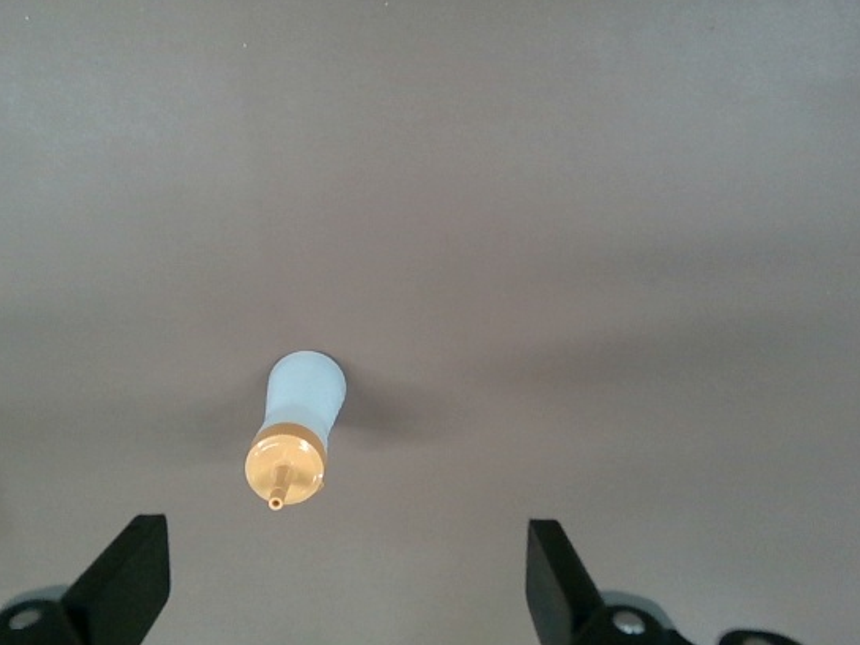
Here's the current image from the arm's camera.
**I'm aiming for the bottle seen at 297,430: left or right from here? Use a full sentence.**
To reach the bottle seen at 297,430, the hand has to go left.

**Determine the axial distance between the fingertips and the bottle seen at 297,430. In centimeters, please. Use a full sentence.**
Looking down the gripper's axis, the fingertips are behind the bottle seen at 297,430 by 25.0 centimeters.

